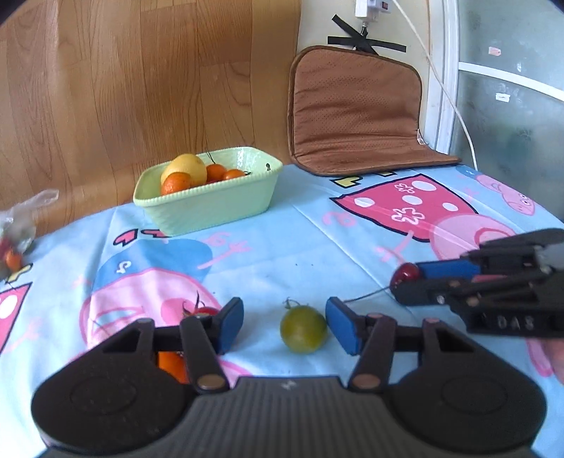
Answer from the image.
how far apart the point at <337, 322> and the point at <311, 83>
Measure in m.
About 0.456 m
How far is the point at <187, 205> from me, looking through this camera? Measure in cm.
About 25.2 cm
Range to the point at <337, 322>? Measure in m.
About 0.126 m
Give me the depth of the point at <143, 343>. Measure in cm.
About 7.3 cm
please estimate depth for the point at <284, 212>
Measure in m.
About 0.306 m
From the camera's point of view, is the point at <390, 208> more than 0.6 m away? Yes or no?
No
